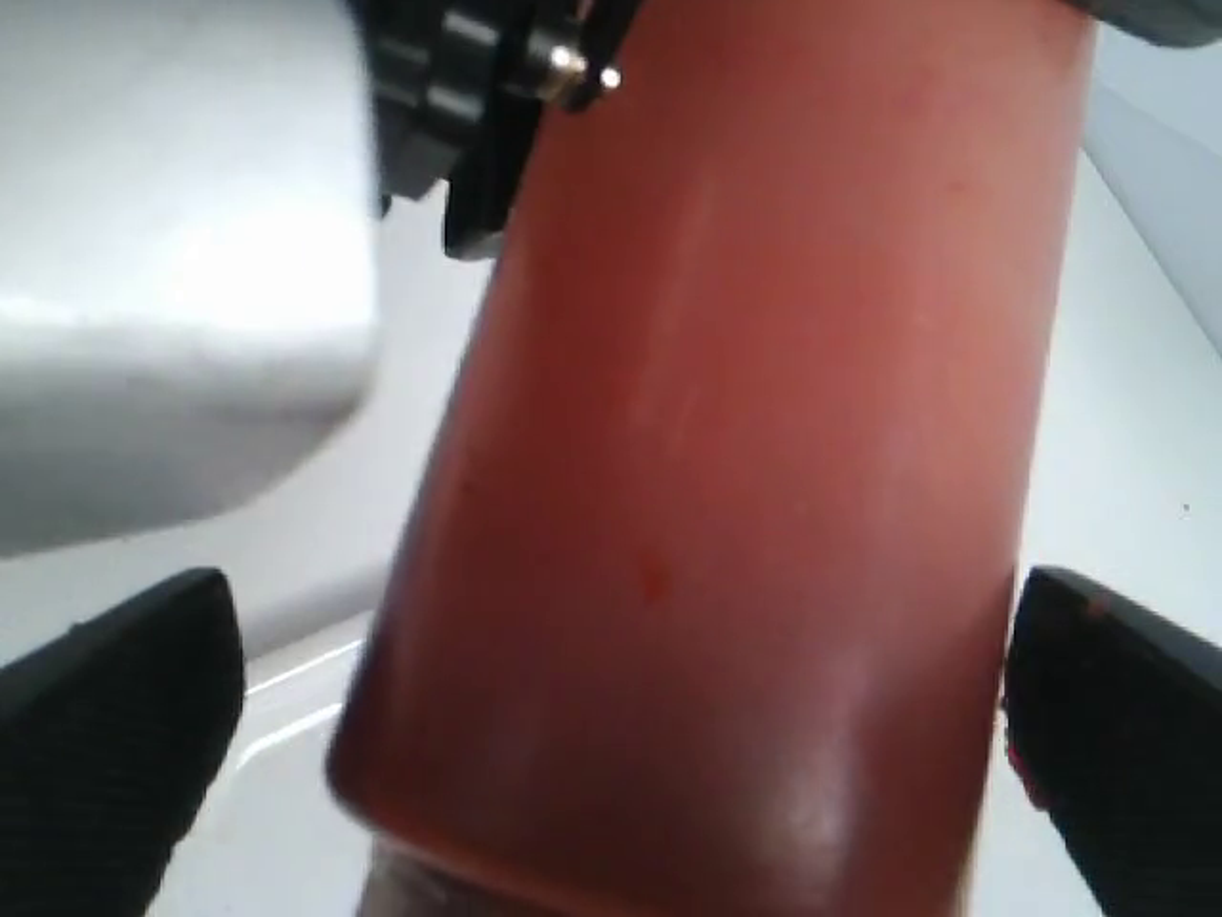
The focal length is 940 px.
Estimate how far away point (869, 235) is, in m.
0.10
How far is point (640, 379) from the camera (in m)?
0.09
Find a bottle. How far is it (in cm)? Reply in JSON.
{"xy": [724, 478], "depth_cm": 9.0}
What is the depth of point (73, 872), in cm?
8.8
